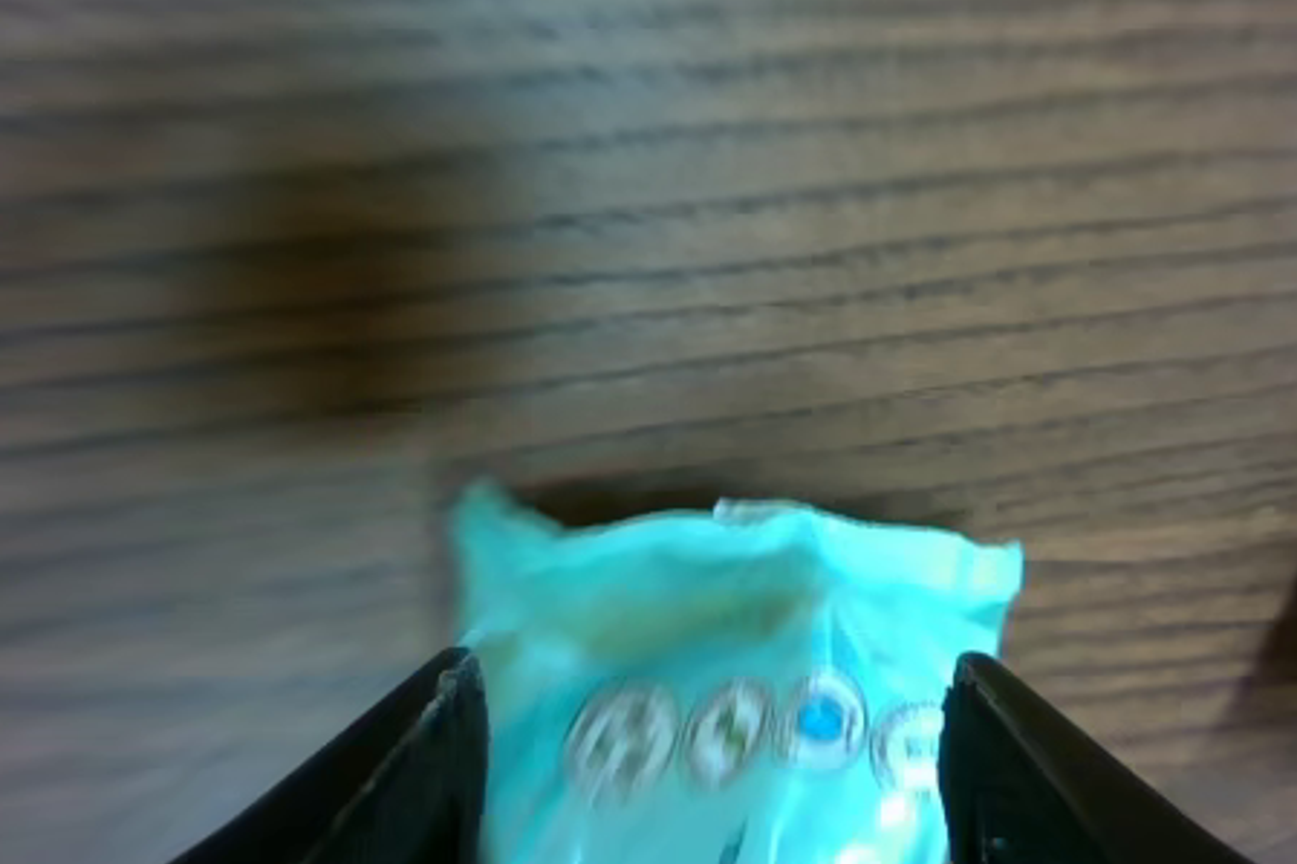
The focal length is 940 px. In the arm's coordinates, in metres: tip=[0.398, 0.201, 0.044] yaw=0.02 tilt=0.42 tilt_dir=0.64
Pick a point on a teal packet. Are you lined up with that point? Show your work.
Teal packet: pixel (714, 648)
Where the gripper would land: (633, 587)
Gap right in the image ≈ 0.008 m
Gap up in the image ≈ -0.006 m
Image right, in the arm's axes = (cos(yaw), sin(yaw)) = (cos(0.02), sin(0.02)) = (1.000, 0.020)
Image up, in the arm's axes = (-sin(yaw), cos(yaw)) = (-0.020, 1.000)
Move = gap right * image right + gap up * image up = 0.008 * (1.000, 0.020) + (-0.006) * (-0.020, 1.000) = (0.008, -0.006) m
New position = tip + move = (0.398, 0.201) + (0.008, -0.006) = (0.406, 0.195) m
Distance to move = sqrt(0.008^2 + (-0.006)^2) = 0.010 m
Lined up (within 0.02 m)? 0.010 < 0.02, so yes
